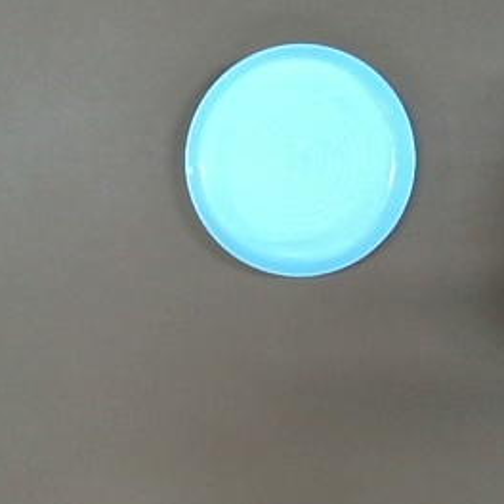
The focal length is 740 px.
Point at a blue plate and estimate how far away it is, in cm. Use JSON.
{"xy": [298, 144], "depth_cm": 60.9}
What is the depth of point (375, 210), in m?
0.613
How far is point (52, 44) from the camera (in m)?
0.600
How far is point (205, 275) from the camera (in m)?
0.626
